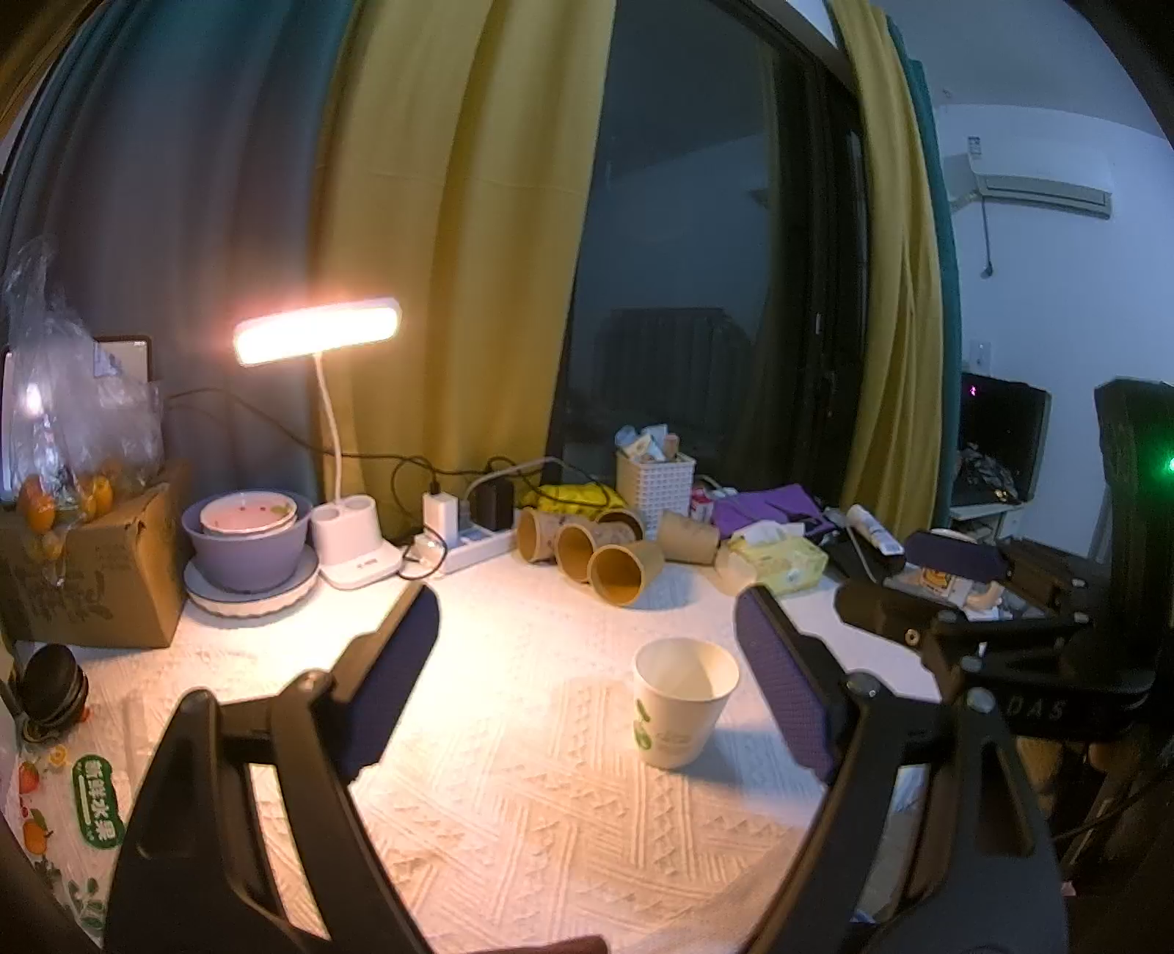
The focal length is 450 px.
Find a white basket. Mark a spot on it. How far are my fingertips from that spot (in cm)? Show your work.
Where the fingertips would meet: pixel (583, 592), depth ≈ 13.1 cm
White basket: pixel (650, 488), depth ≈ 66.6 cm
Ahead = object depth - fingertip depth = 66.6 - 13.1 = 53.5 cm
Right of the fingertips ≈ 9.9 cm
Down from the fingertips ≈ -1.5 cm
Distance = √(ahead² + right² + down²) = √(53.5² + 9.9² + (-1.5)²) = 54.4 cm
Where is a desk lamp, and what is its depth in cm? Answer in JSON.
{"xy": [352, 548], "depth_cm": 49.4}
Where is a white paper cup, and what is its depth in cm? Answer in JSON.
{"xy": [687, 680], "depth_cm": 30.6}
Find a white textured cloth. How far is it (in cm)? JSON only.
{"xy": [515, 816], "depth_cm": 22.2}
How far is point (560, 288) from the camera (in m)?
0.563
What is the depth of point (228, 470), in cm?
45.0
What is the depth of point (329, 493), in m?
0.496
